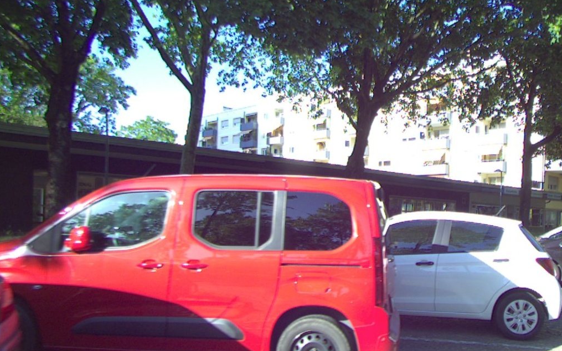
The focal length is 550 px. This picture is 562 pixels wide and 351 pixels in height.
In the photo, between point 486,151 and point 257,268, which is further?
point 486,151

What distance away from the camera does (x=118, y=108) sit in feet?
152

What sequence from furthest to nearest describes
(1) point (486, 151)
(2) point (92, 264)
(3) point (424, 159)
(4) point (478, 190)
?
(3) point (424, 159)
(1) point (486, 151)
(4) point (478, 190)
(2) point (92, 264)

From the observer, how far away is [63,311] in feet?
16.2

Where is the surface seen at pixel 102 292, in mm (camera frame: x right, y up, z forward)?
(-1515, -972, 4850)

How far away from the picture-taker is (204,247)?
472cm

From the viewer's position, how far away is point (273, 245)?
460cm

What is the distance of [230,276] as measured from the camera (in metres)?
4.61

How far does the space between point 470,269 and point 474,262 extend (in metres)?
0.09

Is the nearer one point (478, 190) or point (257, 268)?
point (257, 268)

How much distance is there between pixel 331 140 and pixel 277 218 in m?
72.1

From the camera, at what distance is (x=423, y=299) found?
671 cm

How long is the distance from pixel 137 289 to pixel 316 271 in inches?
60.7

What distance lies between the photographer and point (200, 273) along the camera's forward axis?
4682 millimetres

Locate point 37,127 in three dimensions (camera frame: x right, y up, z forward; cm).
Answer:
(-1555, 287, 3797)

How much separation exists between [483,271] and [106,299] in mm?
4354

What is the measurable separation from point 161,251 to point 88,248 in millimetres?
656

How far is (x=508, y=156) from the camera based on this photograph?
54.4m

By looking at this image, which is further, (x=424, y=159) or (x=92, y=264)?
(x=424, y=159)

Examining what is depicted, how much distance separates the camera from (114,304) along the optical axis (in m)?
4.85

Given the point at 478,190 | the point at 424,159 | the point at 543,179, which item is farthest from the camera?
the point at 424,159

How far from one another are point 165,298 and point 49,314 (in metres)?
1.06

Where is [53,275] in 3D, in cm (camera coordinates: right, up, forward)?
(-196, -85, 498)
